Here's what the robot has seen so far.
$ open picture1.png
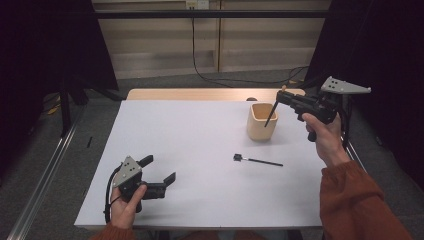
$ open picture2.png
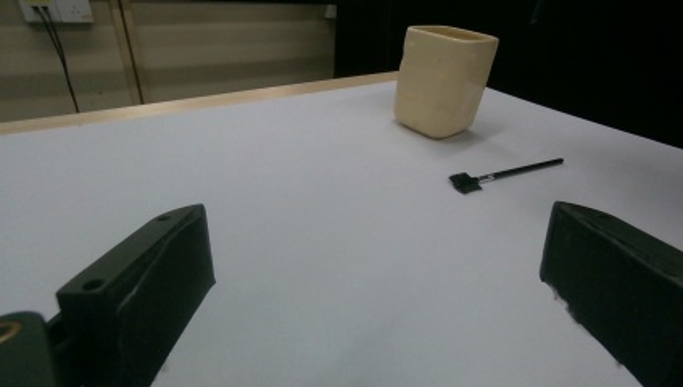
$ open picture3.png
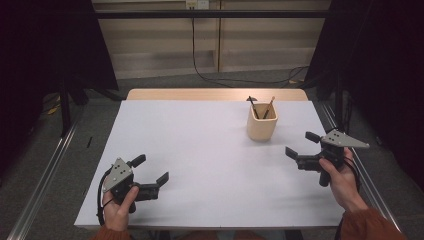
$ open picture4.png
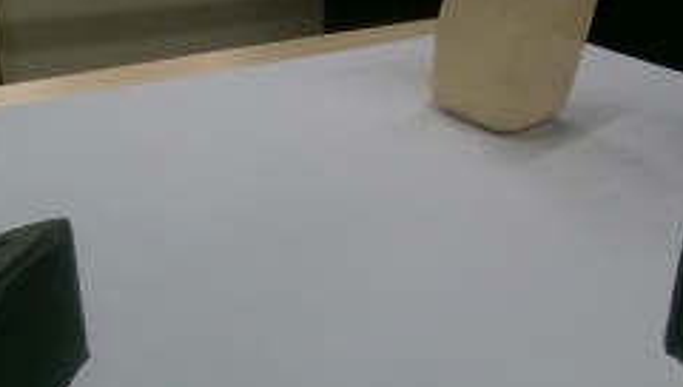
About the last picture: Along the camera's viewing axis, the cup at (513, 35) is 0.395 metres out.
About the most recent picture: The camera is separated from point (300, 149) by 0.386 metres.
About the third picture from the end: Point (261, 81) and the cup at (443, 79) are 1.467 metres apart.
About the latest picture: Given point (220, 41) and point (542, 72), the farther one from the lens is point (220, 41).
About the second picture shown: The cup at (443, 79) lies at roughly 0.367 metres from the camera.
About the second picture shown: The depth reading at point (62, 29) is 1.116 metres.
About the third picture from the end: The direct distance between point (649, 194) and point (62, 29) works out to 1.528 metres.
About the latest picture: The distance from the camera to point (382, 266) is 0.288 metres.
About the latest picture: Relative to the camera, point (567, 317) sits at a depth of 0.269 metres.
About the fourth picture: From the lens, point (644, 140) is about 0.447 metres away.
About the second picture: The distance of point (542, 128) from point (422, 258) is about 0.355 metres.
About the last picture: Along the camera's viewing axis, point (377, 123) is 0.432 metres out.
